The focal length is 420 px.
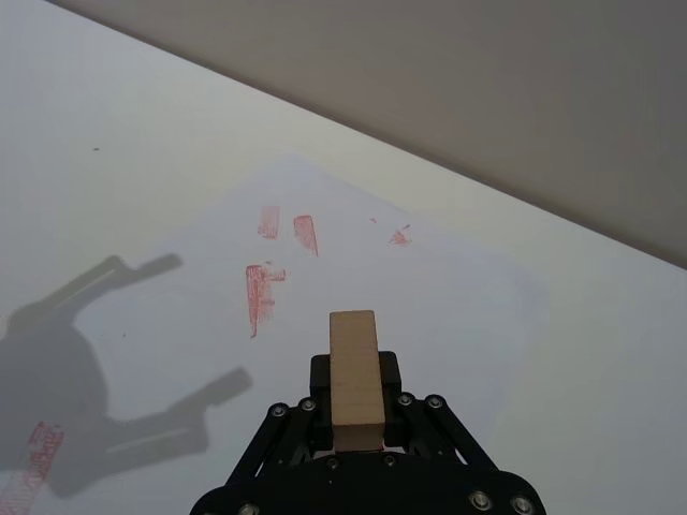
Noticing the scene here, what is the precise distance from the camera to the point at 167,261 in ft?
0.806

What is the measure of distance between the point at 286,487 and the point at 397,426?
0.052 meters

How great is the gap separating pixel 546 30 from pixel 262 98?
222mm

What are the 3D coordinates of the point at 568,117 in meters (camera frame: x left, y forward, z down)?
(-0.146, 0.270, -0.090)

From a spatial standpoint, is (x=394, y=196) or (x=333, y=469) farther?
(x=394, y=196)

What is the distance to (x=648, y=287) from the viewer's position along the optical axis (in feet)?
0.893

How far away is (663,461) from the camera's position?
0.203 m

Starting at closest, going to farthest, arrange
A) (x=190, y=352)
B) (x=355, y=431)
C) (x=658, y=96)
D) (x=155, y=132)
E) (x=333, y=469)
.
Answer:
(x=333, y=469) → (x=355, y=431) → (x=190, y=352) → (x=658, y=96) → (x=155, y=132)

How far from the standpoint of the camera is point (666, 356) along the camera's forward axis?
0.240 meters

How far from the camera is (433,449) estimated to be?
134 mm

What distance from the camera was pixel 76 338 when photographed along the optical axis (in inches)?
8.29

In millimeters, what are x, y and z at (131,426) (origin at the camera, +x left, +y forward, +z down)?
(94, 187, 75)

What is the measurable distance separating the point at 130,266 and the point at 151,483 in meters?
0.119

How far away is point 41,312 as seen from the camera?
217 millimetres

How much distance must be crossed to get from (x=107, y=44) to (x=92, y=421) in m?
0.356

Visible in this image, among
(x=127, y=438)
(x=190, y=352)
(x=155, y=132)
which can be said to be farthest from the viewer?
(x=155, y=132)

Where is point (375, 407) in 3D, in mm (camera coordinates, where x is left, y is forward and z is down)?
(-12, 150, 53)

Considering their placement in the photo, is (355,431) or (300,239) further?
(300,239)

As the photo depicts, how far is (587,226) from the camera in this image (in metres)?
0.310

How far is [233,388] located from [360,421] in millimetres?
81

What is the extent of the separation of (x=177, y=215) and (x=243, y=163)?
0.210 ft

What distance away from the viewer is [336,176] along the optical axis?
307 millimetres

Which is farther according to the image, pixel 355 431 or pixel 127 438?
pixel 127 438
